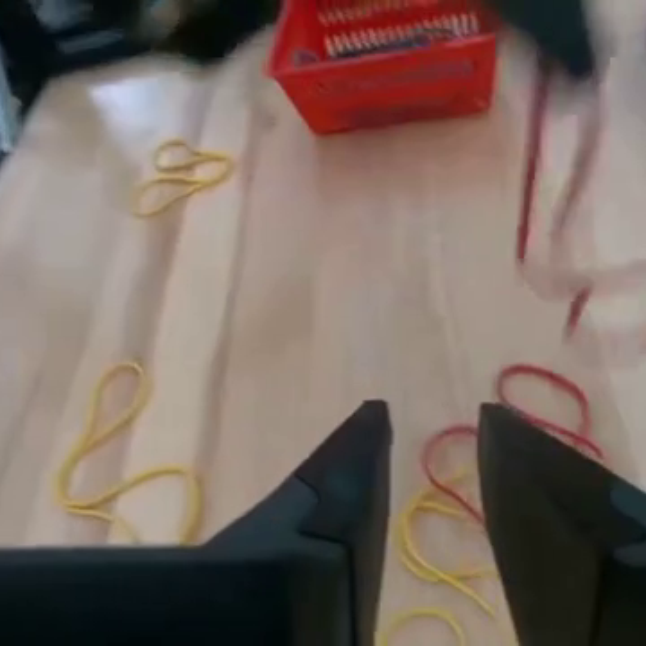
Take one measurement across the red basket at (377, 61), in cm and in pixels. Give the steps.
True size ≈ 14.3 cm
Edges: (268, 67), (494, 67)
Size in the image = 494 - 268 = 226 px
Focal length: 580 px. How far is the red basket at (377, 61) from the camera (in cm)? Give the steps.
Depth = focal length * true size / size in the image = 580 * 14.3 / 226 = 36.7 cm
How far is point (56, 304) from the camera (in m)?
0.36
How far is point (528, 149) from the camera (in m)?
0.36
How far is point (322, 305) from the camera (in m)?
0.32
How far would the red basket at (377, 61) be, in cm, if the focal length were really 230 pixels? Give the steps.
Depth = focal length * true size / size in the image = 230 * 14.3 / 226 = 14.6 cm
